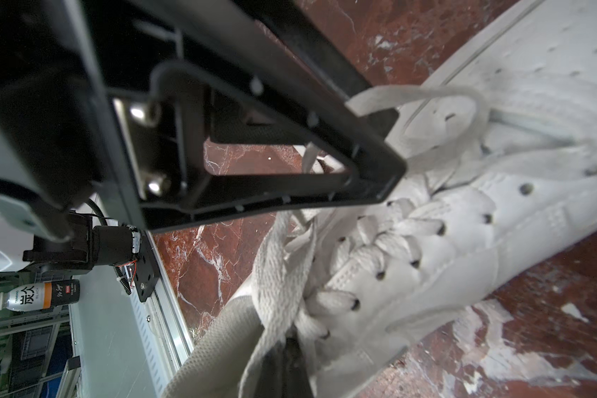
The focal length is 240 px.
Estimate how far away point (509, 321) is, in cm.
12.4
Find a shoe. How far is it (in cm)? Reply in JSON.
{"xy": [509, 139], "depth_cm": 8.0}
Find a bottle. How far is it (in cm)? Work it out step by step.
Location: (36, 296)
Endpoints: (33, 283), (36, 309)
Span in the image = sqrt((36 - 33)**2 + (309 - 283)**2) = 26 px
Actual span ~ 6.5 cm
Depth = focal length * actual span / span in the image = 240 * 6.5 / 26 = 60.0 cm
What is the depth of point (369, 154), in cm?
6.4
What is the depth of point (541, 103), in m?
0.076
